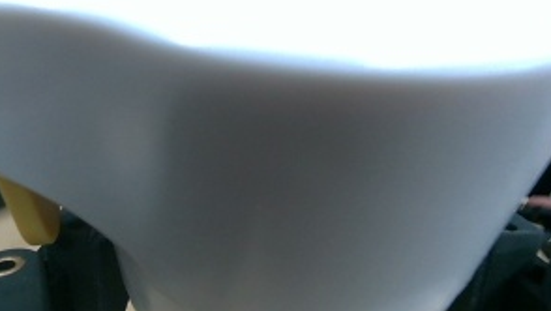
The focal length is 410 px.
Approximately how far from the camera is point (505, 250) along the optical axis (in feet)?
0.266

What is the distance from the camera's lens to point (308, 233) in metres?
0.054

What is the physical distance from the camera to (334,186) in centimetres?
5.0

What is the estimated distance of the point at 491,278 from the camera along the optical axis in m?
0.082

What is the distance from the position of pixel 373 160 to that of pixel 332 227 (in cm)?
1.1

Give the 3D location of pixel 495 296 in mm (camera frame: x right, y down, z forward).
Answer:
(44, 28, 84)

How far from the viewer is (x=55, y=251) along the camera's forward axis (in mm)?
72

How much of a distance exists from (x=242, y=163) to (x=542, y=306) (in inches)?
2.49

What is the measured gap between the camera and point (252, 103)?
0.148 feet

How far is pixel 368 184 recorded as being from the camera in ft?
0.165

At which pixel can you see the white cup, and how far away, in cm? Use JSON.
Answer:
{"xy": [280, 171], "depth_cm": 4.9}

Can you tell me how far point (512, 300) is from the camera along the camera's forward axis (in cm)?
8.3

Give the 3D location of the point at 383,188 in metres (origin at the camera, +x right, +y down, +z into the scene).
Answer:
(0.013, 0.004, 0.051)

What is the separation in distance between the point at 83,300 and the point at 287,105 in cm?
6.0
